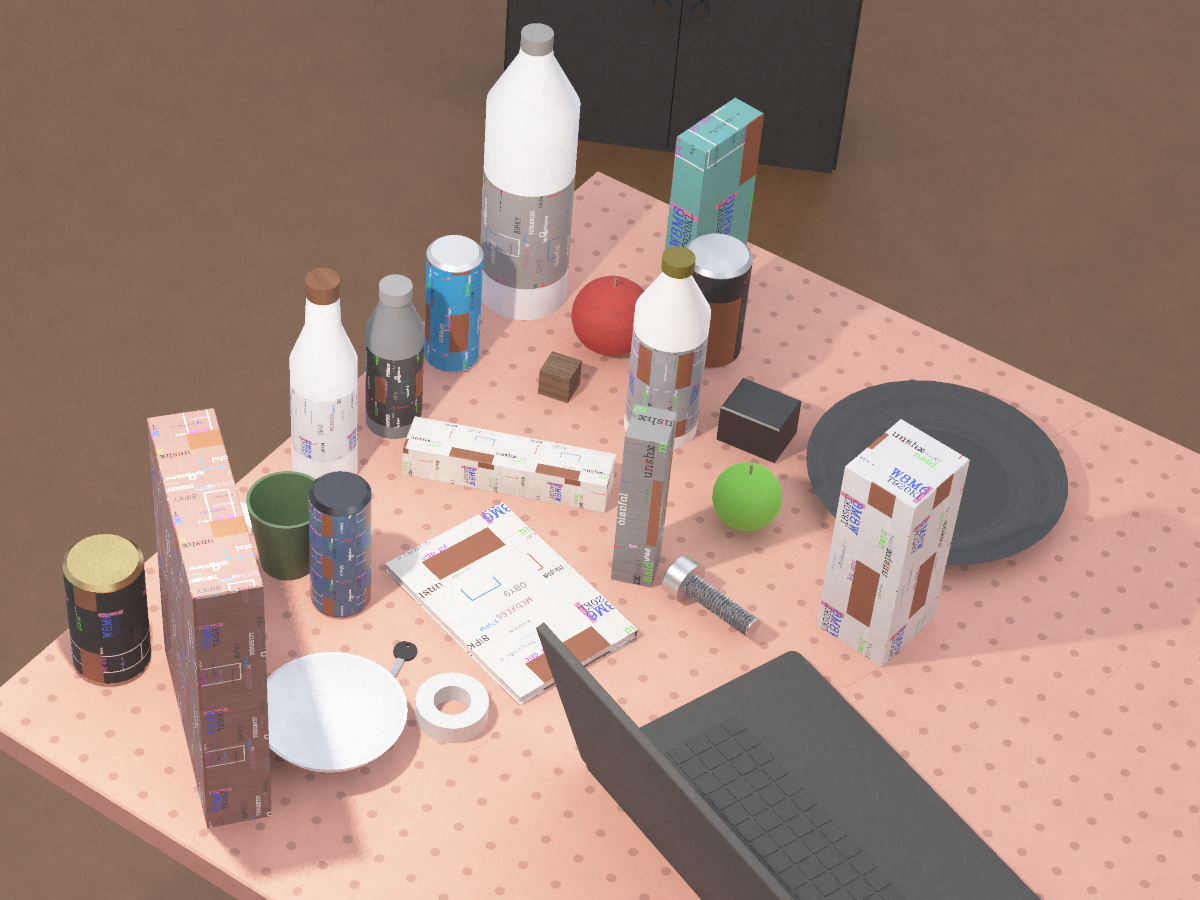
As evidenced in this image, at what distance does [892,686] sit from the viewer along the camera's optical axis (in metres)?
2.261

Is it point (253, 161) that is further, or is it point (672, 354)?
point (253, 161)

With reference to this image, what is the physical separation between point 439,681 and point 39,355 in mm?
1691

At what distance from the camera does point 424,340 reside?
98.82 inches

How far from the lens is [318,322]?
2261 millimetres

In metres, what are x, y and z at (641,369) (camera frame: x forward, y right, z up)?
(2.398, 0.038, 0.074)

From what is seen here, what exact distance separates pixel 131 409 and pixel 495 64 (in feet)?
3.254

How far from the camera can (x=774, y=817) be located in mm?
2133

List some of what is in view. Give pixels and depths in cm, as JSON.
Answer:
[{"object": "can", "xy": [723, 292], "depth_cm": 246.9}]

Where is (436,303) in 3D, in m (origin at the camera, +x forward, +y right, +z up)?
(2.454, -0.154, 0.138)

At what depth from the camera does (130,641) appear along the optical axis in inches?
85.62

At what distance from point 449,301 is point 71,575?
493mm

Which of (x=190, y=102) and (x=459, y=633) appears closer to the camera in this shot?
(x=459, y=633)

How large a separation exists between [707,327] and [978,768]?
1.551 ft

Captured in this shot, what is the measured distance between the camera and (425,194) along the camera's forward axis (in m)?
4.046

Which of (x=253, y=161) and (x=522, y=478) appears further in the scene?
(x=253, y=161)

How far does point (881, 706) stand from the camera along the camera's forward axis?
2244mm

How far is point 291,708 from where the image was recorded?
219.0 cm
